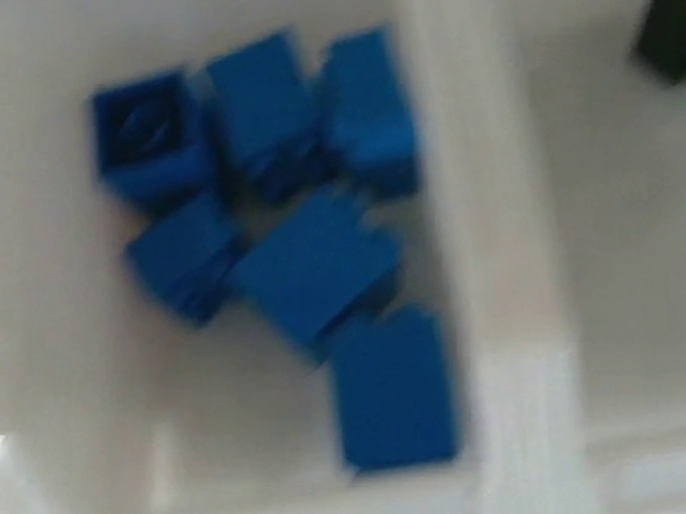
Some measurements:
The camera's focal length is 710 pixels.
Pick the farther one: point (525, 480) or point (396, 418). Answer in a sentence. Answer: Out of point (525, 480) and point (396, 418), the one further from the camera is point (396, 418).
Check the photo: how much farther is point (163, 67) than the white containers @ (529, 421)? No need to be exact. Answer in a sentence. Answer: Along the viewing axis, point (163, 67) lies beyond the white containers @ (529, 421) by 98 millimeters.
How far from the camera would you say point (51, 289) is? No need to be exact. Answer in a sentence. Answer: Relative to the camera, point (51, 289) sits at a depth of 183 millimeters.
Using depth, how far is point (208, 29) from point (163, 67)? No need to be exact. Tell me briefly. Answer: The distance of point (208, 29) from point (163, 67) is about 23 millimeters.
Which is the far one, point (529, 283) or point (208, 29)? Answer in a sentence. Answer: Between point (529, 283) and point (208, 29), the object deeper in the scene is point (208, 29).
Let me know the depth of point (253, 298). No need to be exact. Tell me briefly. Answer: Measured from the camera, point (253, 298) is 203 millimeters away.
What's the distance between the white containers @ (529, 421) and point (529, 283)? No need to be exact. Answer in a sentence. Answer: Measured point to point, the white containers @ (529, 421) and point (529, 283) are 31 millimeters apart.
